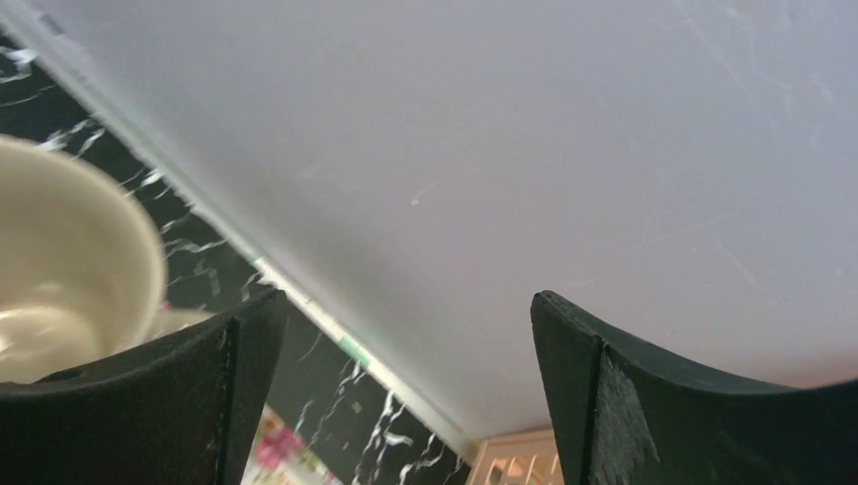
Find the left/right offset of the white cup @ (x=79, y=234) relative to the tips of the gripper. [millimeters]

121 millimeters to the left

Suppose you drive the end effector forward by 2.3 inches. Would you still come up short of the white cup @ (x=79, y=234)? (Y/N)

N

